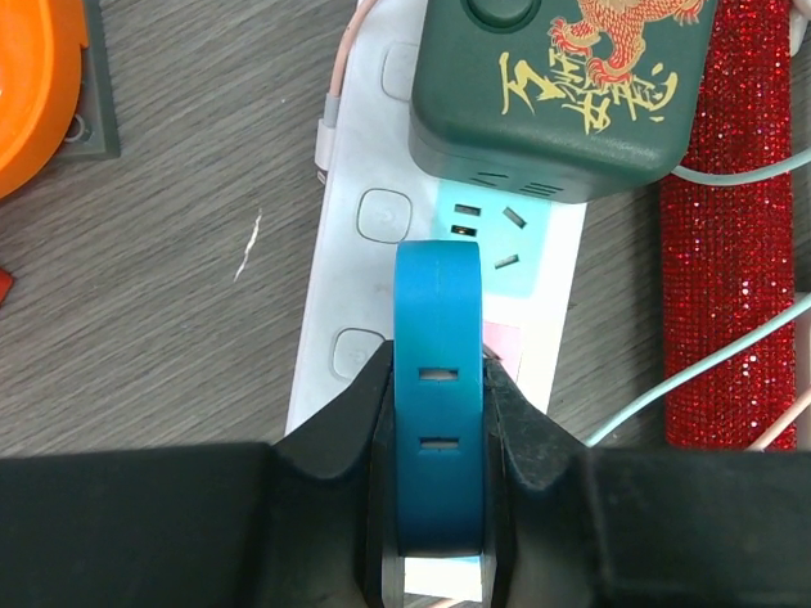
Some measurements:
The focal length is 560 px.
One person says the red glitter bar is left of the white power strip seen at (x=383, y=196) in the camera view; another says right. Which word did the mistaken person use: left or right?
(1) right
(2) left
2
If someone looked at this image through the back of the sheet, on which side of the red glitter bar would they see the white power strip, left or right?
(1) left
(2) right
2
